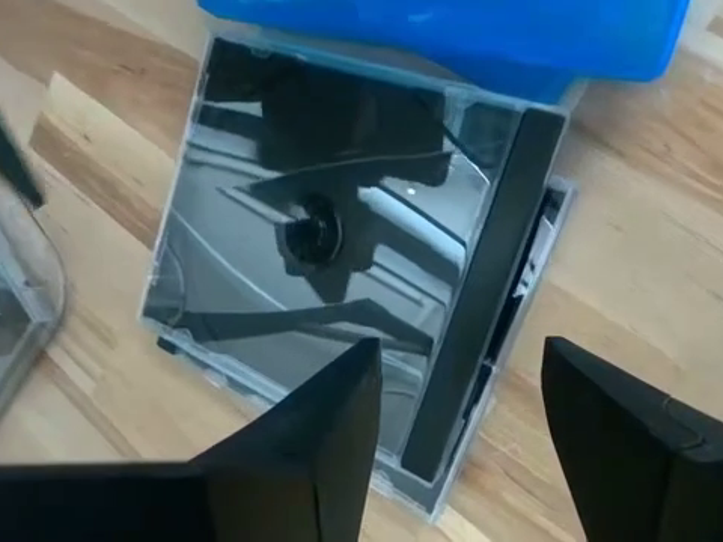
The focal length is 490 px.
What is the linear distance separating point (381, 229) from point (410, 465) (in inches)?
3.19

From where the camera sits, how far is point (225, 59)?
0.671ft

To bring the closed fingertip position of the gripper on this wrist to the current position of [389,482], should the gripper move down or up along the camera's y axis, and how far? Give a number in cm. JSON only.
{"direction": "down", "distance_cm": 5.8}

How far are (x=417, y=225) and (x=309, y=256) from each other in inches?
1.80

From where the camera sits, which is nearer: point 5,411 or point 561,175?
point 561,175

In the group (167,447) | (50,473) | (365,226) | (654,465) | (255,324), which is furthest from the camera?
(167,447)

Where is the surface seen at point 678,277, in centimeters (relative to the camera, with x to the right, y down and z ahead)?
(9.7, 0.2, 13.8)

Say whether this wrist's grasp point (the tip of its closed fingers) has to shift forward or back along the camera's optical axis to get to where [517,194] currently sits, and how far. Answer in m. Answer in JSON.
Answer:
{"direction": "forward", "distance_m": 0.038}

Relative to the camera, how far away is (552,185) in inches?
6.01

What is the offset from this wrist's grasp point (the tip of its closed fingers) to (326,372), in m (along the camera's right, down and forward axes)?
(-0.029, -0.001, -0.022)

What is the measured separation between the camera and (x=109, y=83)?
25.8 cm

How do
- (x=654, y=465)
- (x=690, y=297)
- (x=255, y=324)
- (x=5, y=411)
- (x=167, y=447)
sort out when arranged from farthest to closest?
(x=5, y=411), (x=167, y=447), (x=255, y=324), (x=690, y=297), (x=654, y=465)

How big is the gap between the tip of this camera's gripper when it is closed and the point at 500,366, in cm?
6.0

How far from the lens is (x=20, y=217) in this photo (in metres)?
0.291

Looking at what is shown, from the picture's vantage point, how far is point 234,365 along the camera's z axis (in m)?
0.207

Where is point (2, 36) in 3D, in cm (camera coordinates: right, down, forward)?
(-20.2, -13.3, 30.0)

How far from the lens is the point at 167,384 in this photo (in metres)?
0.239

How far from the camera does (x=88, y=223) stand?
0.872ft

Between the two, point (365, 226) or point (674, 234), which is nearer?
point (674, 234)

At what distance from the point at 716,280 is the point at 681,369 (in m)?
0.029

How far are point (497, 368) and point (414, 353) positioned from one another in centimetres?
2.8

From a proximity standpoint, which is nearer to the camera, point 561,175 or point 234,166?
point 561,175

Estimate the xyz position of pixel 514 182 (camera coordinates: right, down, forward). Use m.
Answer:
(0.047, -0.027, 0.145)

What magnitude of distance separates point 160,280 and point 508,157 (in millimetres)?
159

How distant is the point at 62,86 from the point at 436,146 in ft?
0.730

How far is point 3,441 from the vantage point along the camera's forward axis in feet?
0.986

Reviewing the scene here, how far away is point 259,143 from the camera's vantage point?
197mm
